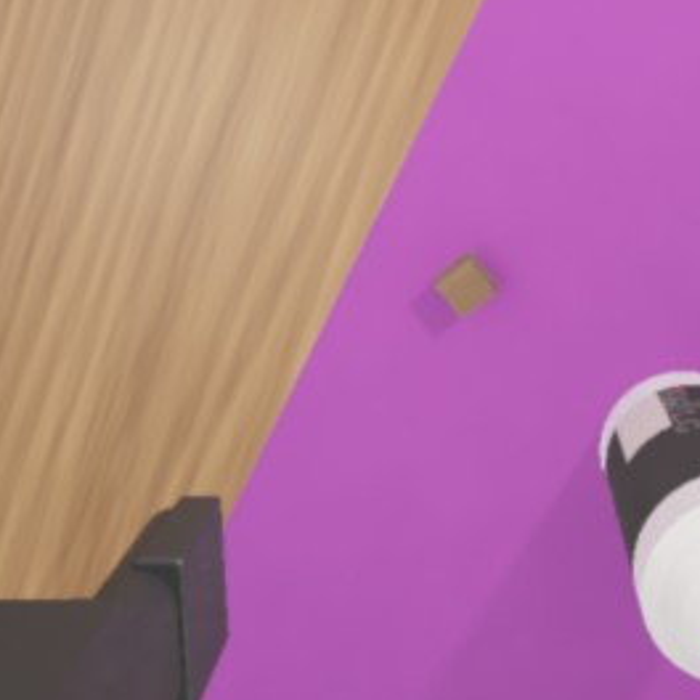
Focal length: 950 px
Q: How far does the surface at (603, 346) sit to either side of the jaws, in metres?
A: 0.047 metres to the right to line up with the surface at (603, 346).
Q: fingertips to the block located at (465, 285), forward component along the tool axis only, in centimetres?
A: Still 22.4 centimetres.
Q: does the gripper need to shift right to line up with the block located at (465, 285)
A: nope
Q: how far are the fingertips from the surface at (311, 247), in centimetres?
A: roughly 25.4 centimetres
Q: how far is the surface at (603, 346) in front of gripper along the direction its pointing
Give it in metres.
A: About 0.242 metres along the axis.
